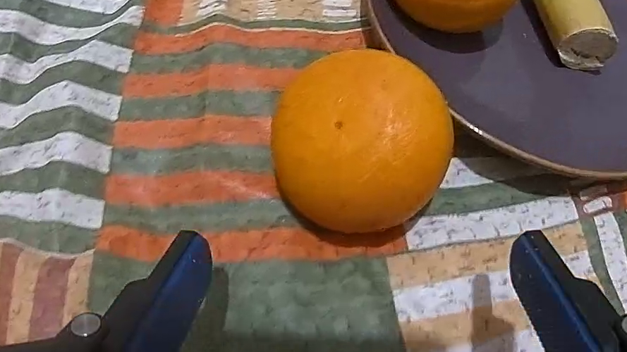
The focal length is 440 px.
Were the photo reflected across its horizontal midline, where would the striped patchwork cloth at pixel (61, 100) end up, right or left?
Left
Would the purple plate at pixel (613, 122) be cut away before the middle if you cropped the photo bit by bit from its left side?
No
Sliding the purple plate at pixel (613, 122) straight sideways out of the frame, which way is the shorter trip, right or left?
Right
